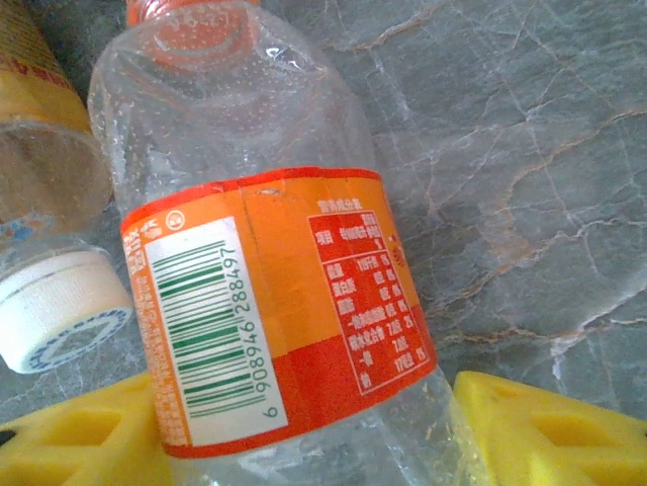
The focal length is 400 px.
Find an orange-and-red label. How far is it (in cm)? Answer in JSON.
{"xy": [281, 321], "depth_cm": 6.1}
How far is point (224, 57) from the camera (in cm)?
7.4
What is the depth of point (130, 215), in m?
0.065
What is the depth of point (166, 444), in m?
0.066
